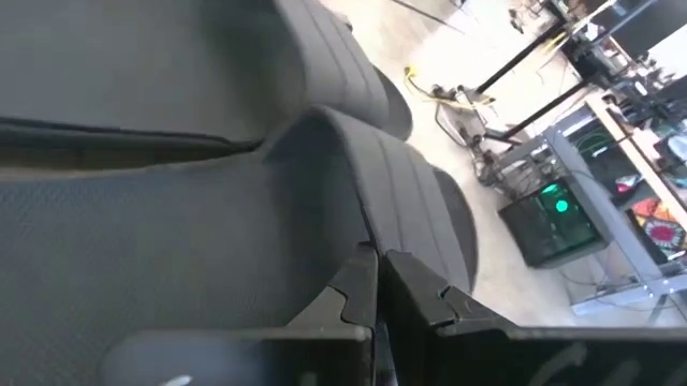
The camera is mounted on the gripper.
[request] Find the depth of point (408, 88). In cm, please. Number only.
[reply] 261.5
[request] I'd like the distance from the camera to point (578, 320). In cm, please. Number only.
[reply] 235.3
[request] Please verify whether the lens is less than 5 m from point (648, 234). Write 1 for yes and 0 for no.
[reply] 1
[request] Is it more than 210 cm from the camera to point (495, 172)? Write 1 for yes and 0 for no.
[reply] 1
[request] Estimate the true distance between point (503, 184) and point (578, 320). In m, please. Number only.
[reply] 1.051
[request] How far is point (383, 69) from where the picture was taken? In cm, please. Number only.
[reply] 252.9
